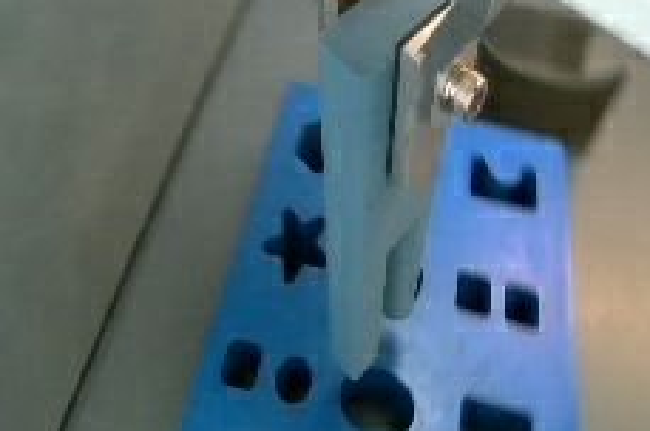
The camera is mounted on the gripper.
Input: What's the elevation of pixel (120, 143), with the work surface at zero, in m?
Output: 0.038
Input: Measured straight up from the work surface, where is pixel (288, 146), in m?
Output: 0.049
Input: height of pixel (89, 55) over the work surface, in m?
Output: 0.074
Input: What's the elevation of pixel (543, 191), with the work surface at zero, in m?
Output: 0.049
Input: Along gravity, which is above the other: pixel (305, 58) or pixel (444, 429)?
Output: pixel (444, 429)
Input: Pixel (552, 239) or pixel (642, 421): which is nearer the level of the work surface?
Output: pixel (642, 421)
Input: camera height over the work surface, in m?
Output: 0.315
